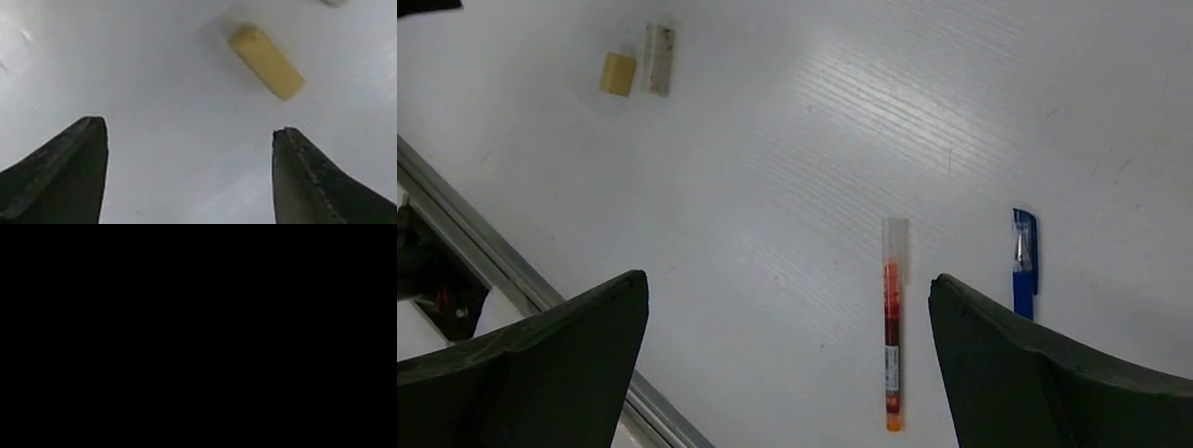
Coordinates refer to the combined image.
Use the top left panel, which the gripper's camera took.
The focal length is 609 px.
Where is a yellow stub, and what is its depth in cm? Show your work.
Location: (266, 62)
Edges: (236, 28), (296, 93)
Size in pixels = √((296 − 236)² + (93 − 28)²) = 88 px
Real size ≈ 3.8 cm
Depth = focal length × real size ÷ size in pixels = 609 × 3.8 ÷ 88 = 26.3 cm
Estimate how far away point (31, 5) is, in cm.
25.4
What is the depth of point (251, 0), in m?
0.271
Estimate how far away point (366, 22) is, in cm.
28.3
